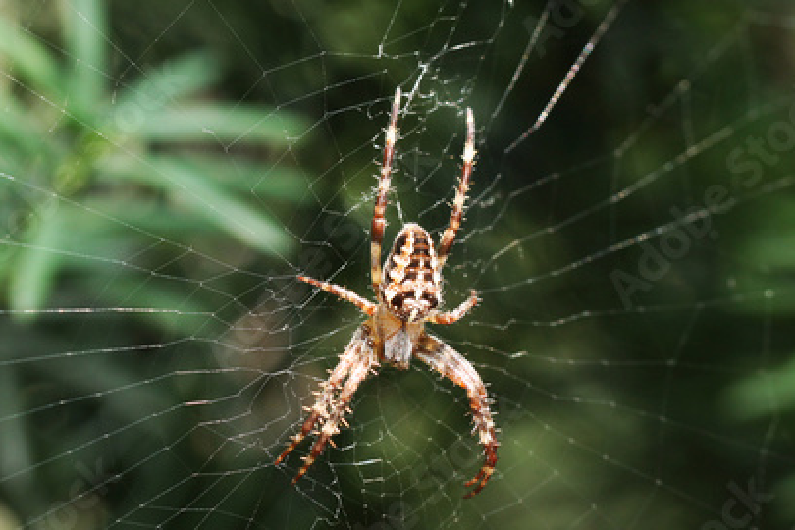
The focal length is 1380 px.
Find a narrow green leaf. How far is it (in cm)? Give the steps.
Position in the image: (203, 199)
Opposite edges: (108, 158), (291, 246)
Apparent size = √((291 - 108)² + (246 - 158)²) = 203 px
Actual size ≈ 2.2 cm
Distance from the camera = focal length · actual size / apparent size = 1380 · 2.2 / 203 = 15.0 cm
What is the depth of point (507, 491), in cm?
18.8
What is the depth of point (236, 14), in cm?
16.0
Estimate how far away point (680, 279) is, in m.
0.173
